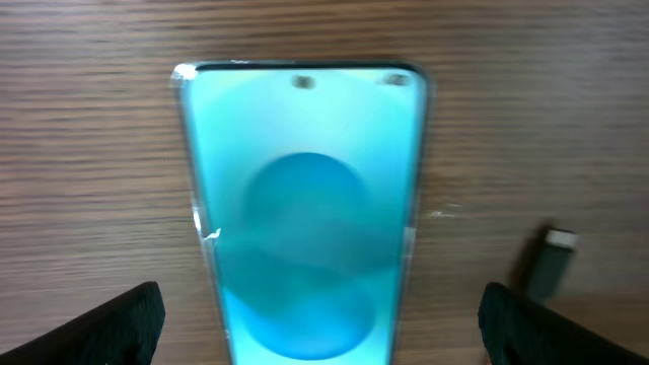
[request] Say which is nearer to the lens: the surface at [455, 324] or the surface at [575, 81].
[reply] surface at [575, 81]
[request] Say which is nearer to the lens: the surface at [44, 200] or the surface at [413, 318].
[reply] surface at [44, 200]
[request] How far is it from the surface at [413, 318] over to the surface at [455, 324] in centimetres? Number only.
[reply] 2.1
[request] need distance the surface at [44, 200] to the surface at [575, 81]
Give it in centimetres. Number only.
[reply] 18.3
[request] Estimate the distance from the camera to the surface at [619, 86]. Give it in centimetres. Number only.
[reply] 10.7
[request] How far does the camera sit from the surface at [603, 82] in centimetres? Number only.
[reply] 10.6
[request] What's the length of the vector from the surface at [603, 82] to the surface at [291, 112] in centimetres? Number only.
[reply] 10.2
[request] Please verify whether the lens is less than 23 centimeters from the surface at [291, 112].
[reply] yes
